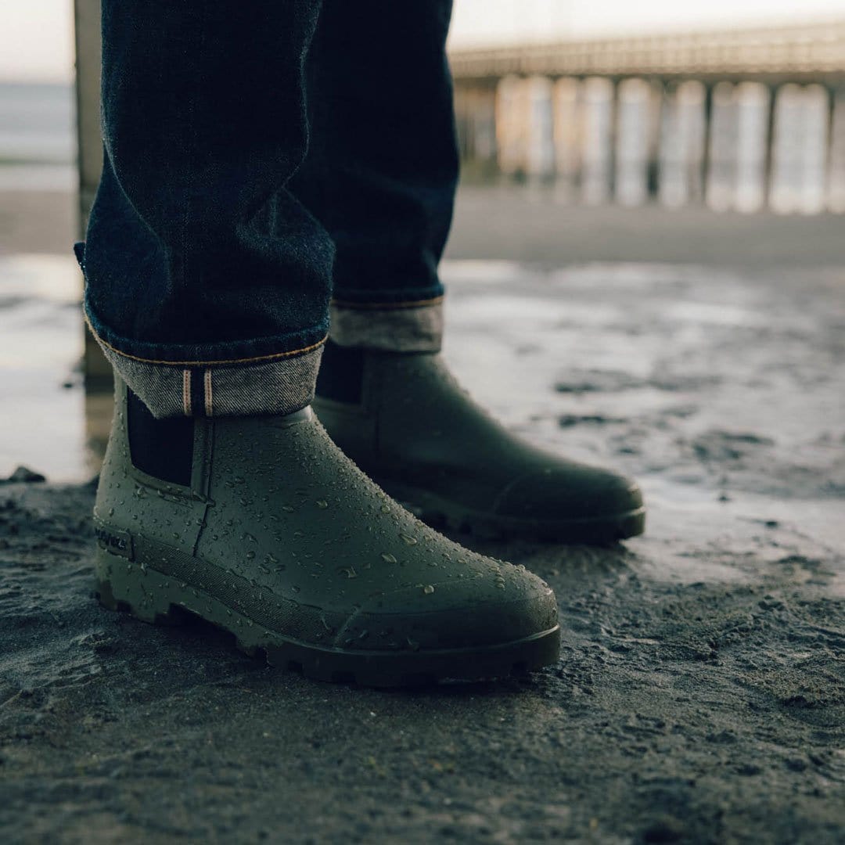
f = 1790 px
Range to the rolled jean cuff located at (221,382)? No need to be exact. The rolled jean cuff located at (221,382) sits about 1.08 m away.
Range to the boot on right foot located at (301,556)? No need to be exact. The boot on right foot located at (301,556) sits about 1.06 m away.
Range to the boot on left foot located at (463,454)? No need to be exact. The boot on left foot located at (463,454) sits about 1.33 m away.
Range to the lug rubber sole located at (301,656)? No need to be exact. The lug rubber sole located at (301,656) sits about 1.04 m away.
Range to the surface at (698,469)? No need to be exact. The surface at (698,469) sits about 1.57 m away.
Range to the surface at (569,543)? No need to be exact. The surface at (569,543) sits about 1.32 m away.
